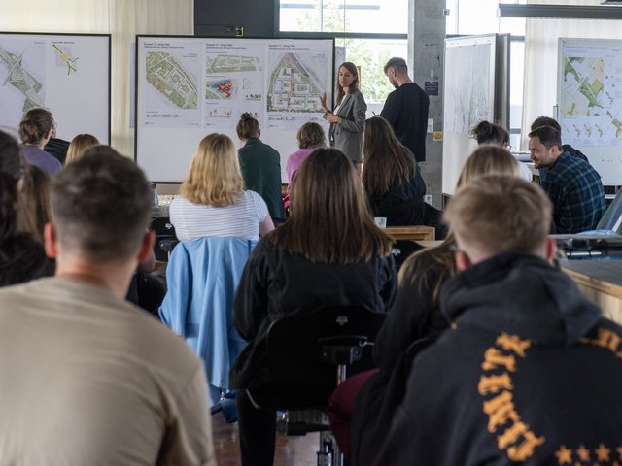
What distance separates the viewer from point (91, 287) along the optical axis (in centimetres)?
133

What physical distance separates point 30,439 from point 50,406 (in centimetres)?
5

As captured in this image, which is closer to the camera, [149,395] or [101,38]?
[149,395]

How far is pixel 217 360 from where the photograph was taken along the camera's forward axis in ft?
13.5

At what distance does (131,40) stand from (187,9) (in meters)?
0.69

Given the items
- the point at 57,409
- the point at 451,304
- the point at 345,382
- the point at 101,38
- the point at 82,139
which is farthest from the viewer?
the point at 101,38

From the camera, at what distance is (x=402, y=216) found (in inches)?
225

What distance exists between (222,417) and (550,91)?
24.6 ft

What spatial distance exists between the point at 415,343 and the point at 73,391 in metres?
0.91

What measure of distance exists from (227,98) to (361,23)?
3133 millimetres

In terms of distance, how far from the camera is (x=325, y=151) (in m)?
3.17

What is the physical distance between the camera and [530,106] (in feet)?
35.7

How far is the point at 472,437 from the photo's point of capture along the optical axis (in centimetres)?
172

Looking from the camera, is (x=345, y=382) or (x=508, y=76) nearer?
(x=345, y=382)

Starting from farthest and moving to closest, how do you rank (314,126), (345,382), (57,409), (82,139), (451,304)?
(314,126)
(82,139)
(345,382)
(451,304)
(57,409)

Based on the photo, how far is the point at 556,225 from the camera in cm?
558

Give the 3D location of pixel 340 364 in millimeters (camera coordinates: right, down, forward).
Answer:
(86, 383, 2758)

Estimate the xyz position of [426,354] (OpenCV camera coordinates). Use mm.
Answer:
(220, 233, 1813)

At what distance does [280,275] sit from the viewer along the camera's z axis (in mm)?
3062

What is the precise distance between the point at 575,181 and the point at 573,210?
0.17 metres

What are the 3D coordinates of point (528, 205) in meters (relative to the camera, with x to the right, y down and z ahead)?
(0.40, -0.05, 1.73)

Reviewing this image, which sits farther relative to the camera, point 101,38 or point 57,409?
point 101,38

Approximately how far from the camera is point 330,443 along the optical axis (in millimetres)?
3289
